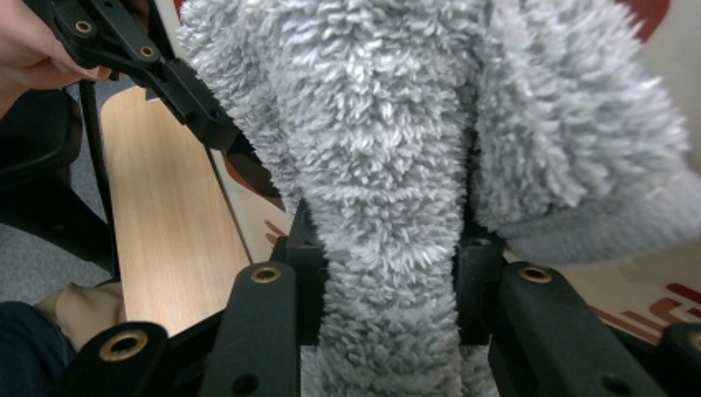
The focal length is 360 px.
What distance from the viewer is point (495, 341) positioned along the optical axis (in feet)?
0.24

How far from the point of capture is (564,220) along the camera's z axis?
0.219ft

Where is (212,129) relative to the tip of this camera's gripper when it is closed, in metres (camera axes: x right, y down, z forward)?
(-0.069, -0.037, 0.045)

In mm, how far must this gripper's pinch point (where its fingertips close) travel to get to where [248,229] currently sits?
154

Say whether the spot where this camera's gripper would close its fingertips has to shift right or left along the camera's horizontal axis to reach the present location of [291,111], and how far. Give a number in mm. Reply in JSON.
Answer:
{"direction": "left", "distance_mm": 20}

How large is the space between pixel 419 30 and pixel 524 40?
0.02 metres

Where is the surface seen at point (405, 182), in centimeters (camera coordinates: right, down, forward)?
(1.1, -0.3, 7.0)

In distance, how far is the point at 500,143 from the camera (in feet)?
0.22

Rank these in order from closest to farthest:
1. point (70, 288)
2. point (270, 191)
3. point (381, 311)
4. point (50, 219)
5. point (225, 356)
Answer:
point (225, 356)
point (381, 311)
point (270, 191)
point (70, 288)
point (50, 219)

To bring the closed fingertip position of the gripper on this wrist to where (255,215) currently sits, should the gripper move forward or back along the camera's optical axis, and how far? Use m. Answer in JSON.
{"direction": "forward", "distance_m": 0.111}

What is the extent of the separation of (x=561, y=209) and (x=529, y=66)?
0.03m

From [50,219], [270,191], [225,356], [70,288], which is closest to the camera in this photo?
[225,356]

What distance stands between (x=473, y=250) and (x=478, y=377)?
3.5cm

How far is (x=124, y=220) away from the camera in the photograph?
38.0cm

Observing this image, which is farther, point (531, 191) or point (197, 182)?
point (197, 182)

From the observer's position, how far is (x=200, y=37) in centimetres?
7.8

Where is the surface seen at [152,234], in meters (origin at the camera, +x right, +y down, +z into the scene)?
(-0.203, 0.037, 0.370)

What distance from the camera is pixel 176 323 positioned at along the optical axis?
0.33m

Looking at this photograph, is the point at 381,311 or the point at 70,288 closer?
the point at 381,311

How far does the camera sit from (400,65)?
0.07 metres

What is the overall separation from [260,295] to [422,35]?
0.06 meters

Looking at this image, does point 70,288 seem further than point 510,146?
Yes

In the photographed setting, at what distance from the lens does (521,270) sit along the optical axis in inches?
2.94

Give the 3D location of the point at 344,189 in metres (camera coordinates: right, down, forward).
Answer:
(-0.001, -0.002, 0.072)

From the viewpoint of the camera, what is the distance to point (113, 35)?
5.89 inches

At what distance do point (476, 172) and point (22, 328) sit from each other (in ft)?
1.43

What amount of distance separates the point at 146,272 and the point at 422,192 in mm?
364
